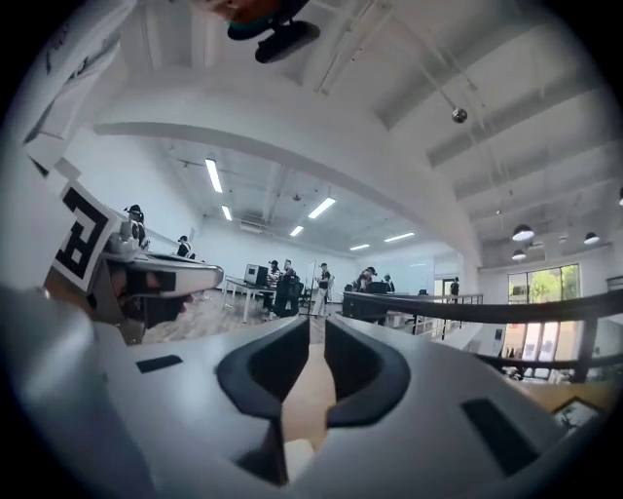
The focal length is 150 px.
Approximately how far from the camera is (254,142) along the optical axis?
45.17 inches

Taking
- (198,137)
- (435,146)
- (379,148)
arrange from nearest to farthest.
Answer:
(198,137)
(379,148)
(435,146)

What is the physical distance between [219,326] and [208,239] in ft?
13.57

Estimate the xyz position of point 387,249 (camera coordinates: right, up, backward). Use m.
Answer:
(3.025, -0.182, -5.638)

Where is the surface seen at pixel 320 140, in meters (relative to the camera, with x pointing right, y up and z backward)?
(0.072, 1.129, -1.385)

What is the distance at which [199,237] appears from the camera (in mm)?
4852

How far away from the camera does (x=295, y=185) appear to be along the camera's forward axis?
404.5 cm

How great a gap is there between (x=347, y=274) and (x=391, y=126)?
17.526 ft

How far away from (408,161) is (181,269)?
9.891 feet

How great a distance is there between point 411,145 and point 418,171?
0.64m

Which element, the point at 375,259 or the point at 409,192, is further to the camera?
the point at 375,259

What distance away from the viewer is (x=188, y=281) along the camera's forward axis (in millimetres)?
118

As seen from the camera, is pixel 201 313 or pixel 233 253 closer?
pixel 201 313

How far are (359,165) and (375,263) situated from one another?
5100mm

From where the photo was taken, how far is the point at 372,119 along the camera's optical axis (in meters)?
1.84

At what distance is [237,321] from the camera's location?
256.2cm

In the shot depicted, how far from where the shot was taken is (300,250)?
585.2 cm

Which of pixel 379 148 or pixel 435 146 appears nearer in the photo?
pixel 379 148

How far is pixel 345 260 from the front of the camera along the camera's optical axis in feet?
20.22

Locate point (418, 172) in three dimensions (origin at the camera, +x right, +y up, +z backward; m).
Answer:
(1.883, 1.332, -2.167)

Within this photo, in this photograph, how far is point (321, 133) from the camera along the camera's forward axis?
1406 millimetres

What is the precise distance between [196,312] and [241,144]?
3150 mm

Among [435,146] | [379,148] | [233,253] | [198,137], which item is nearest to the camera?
[198,137]
